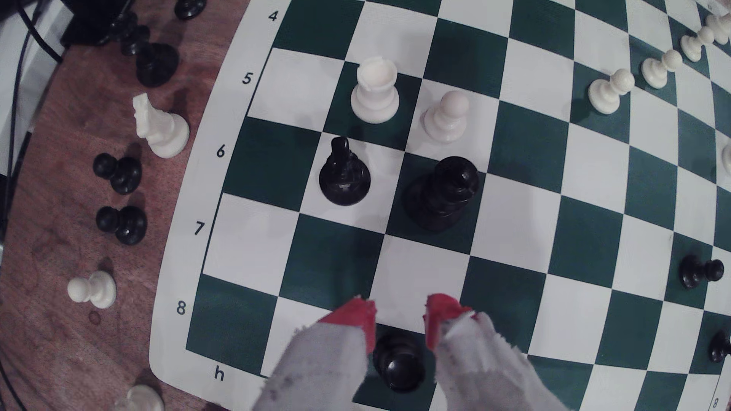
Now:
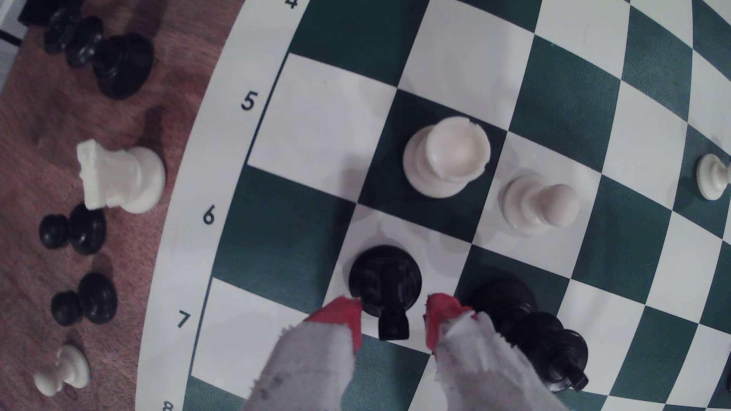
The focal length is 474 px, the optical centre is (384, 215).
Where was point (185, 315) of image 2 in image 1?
[201, 224]
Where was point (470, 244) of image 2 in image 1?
[403, 152]
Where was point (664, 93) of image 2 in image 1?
[549, 42]
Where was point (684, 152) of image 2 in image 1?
[573, 80]
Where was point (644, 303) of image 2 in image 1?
[560, 191]
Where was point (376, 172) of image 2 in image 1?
[333, 112]
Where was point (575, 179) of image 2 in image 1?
[477, 105]
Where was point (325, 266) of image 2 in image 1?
[302, 177]
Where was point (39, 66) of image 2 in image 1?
[85, 72]
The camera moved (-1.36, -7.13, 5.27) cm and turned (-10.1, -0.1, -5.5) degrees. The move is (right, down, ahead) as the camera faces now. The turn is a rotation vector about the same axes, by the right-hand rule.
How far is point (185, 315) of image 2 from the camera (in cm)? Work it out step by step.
Same point in image 1: (201, 224)
Lens distortion: too large to triangulate
Estimated depth ~ 14.3 cm
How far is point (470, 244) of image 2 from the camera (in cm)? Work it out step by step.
Same point in image 1: (403, 152)
Lens distortion: small
Without the rotation = (403, 152) rotated by (10.1, 0.1, 5.5) degrees = (415, 66)
Parallax in y = 66 - 244 = -178 px
Pixels from centre = 66 - 215 = -149 px
Depth = (focal length * move down - pixels from centre * move ahead) / parallax = (474 * (-7.13) - (-149) * 5.27) / (-178) = (-3379.62 - (-785.23)) / (-178) = -2594.39 / (-178) = 14.6 cm
